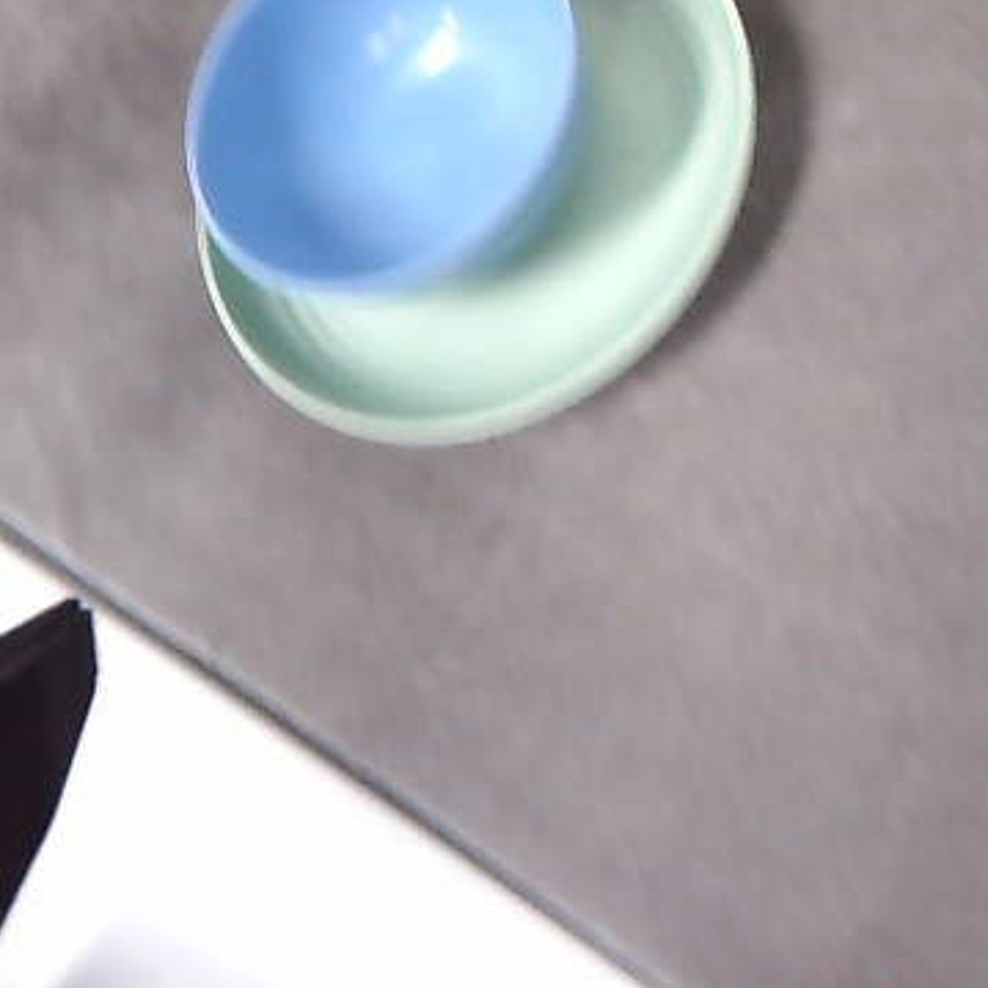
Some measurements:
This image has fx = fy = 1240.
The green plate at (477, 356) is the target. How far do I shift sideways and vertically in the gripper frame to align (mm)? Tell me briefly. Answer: Go 24 mm to the left and 79 mm down.
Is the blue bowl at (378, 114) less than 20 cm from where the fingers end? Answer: No
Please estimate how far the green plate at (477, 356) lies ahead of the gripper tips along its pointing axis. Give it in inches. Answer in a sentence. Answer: In the pointing direction, the distance still to close between the jaws and the green plate at (477, 356) is 10.6 in.
